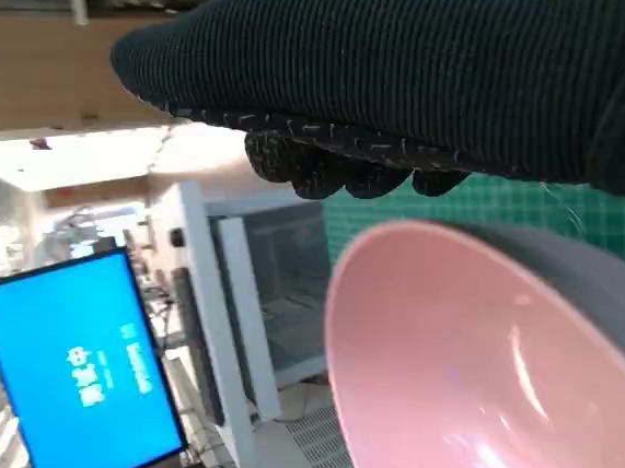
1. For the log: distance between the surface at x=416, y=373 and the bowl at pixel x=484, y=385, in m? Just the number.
0.029
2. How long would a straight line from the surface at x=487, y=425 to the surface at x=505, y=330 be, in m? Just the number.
0.049
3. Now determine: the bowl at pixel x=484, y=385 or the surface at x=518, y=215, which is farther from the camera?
surface at x=518, y=215
